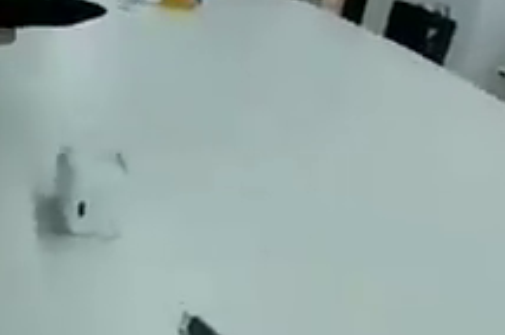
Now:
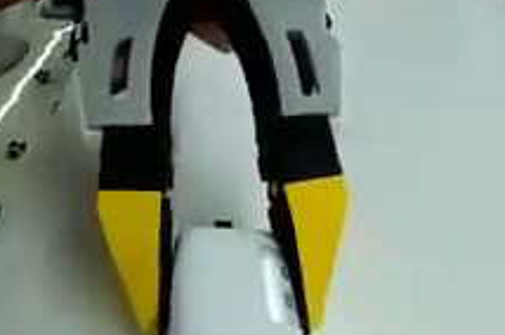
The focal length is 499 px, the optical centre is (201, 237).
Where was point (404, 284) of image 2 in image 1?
[196, 185]
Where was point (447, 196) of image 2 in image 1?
[228, 143]
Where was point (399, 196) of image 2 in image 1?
[193, 144]
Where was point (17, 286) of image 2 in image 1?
out of view
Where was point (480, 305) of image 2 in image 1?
[250, 194]
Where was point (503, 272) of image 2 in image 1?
[269, 178]
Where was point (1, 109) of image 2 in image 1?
out of view
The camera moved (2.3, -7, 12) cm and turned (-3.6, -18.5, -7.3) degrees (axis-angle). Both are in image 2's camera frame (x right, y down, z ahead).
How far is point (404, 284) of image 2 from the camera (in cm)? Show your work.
Match in image 1: (196, 185)
Lens distortion: too large to triangulate
Depth ≈ 20.0 cm
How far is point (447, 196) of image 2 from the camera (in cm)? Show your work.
Match in image 1: (228, 143)
Lens distortion: too large to triangulate
Depth ≈ 25.8 cm
